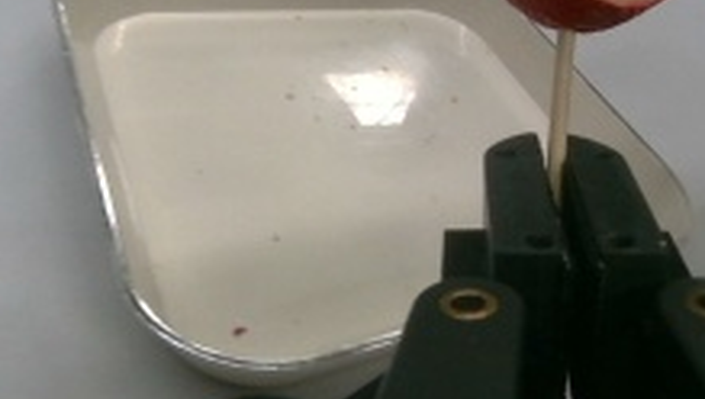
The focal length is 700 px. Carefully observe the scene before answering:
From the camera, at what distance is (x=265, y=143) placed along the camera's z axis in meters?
0.196

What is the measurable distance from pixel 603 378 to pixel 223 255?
10.9 cm

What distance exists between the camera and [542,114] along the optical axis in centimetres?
23.3

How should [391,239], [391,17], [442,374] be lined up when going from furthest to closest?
[391,17] → [391,239] → [442,374]

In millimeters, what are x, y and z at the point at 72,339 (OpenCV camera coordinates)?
(-54, 27, 150)

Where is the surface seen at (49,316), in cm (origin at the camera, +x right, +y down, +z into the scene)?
(-5.9, 2.3, 15.3)

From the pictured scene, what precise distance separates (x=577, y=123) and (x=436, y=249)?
0.257 ft

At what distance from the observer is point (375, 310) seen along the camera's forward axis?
0.538 feet

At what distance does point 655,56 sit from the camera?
0.289 meters

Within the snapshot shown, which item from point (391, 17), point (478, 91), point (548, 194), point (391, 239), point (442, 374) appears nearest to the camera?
point (442, 374)

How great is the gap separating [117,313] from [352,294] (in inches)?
1.93

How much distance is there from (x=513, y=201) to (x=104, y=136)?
12.5 cm

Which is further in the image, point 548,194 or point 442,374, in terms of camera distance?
point 548,194

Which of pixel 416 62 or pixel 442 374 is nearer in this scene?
pixel 442 374

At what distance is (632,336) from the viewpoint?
7.2cm

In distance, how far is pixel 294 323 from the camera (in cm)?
15.8

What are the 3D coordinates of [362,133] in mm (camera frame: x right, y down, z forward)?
(3, -19, 207)

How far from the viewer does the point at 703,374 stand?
0.186ft

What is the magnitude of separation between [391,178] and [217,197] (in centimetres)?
4.7

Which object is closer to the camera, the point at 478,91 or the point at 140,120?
the point at 140,120

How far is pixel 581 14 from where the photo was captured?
0.078 metres

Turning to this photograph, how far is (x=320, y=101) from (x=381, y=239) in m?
0.055

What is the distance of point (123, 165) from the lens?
0.182 m
